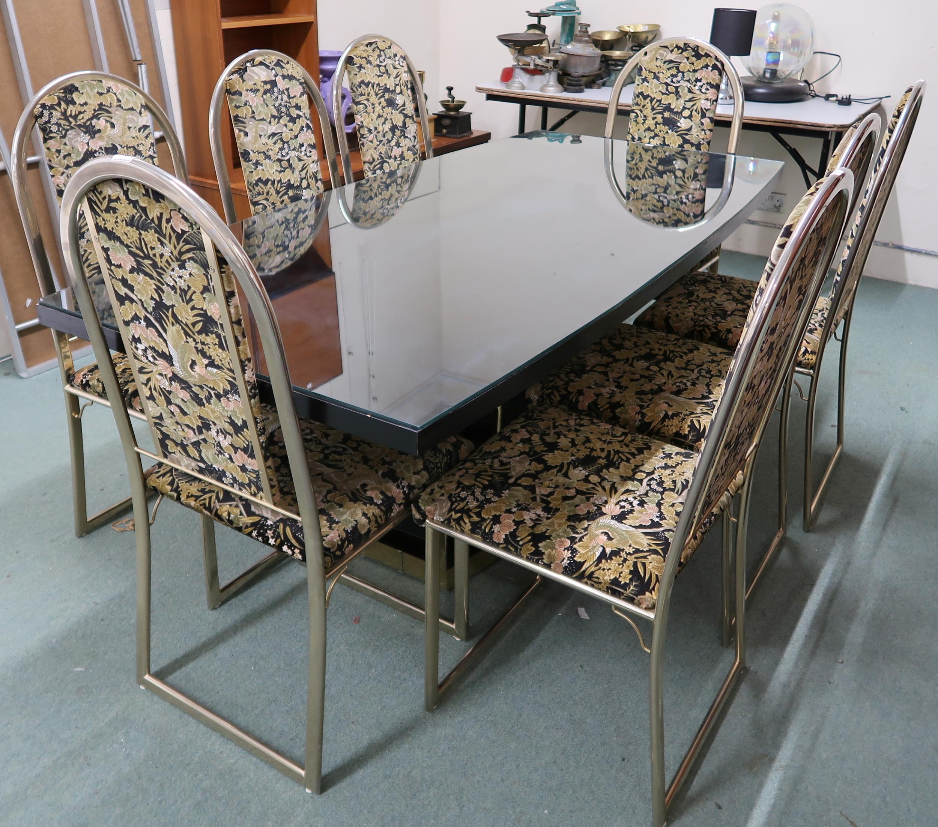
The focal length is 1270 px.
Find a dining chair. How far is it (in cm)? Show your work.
Location: (225, 414)
Edges: (113, 160), (319, 788)
Apparent span = sqrt((319 - 113)**2 + (788 - 160)**2) = 661 px
Physical span ~ 109.4 cm
Distance = focal length * physical span / apparent span = 1270 * 109.4 / 661 = 210.2 cm
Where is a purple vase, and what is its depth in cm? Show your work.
Location: (326, 88)
Edges: (323, 50), (348, 133)
Apparent span = sqrt((348 - 323)**2 + (133 - 50)**2) = 87 px
Physical span ~ 30.8 cm
Distance = focal length * physical span / apparent span = 1270 * 30.8 / 87 = 449.6 cm
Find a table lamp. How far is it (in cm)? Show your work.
Location: (732, 36)
Edges: (723, 99), (736, 8)
Apparent span = sqrt((736 - 723)**2 + (99 - 8)**2) = 92 px
Physical span ~ 32.0 cm
Distance = focal length * physical span / apparent span = 1270 * 32.0 / 92 = 441.7 cm
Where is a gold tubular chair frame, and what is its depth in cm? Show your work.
Location: (290, 442)
Edges: (135, 160), (308, 788)
Apparent span = sqrt((308 - 135)**2 + (788 - 160)**2) = 651 px
Physical span ~ 107.1 cm
Distance = focal length * physical span / apparent span = 1270 * 107.1 / 651 = 208.9 cm
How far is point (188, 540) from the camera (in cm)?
289.1
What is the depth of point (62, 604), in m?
2.683
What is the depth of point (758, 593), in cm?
276.8
